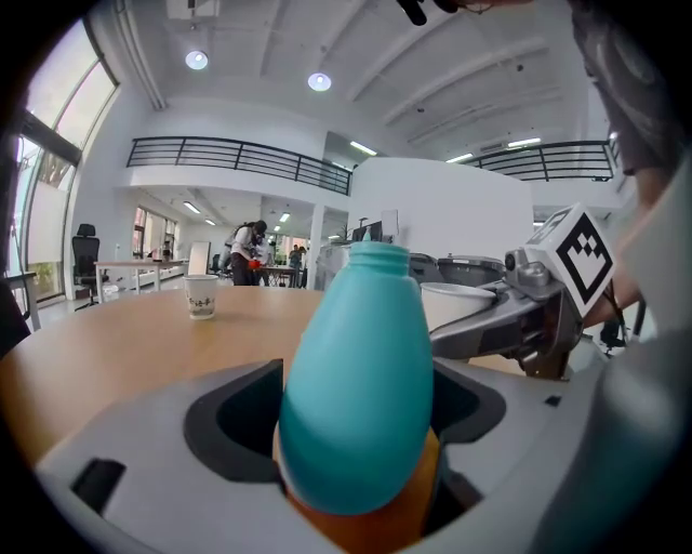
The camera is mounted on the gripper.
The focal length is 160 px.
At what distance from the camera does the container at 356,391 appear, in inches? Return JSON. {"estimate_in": 2.0}
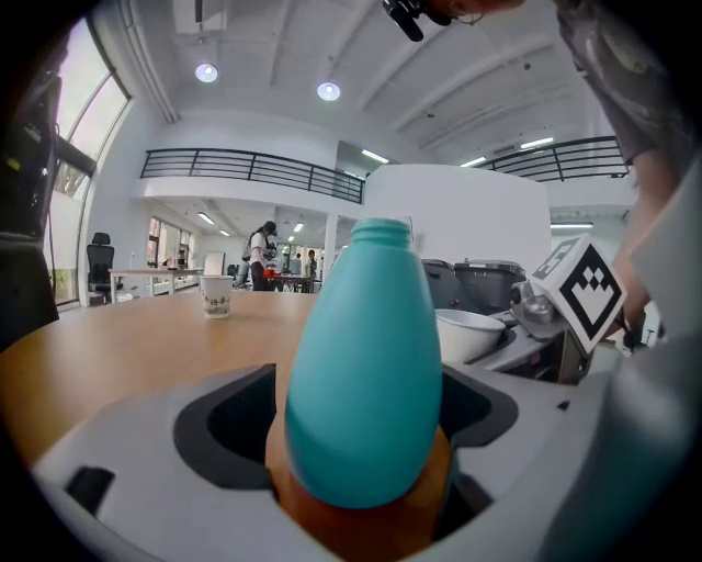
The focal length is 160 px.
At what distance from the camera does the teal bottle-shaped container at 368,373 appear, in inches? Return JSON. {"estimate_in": 2.4}
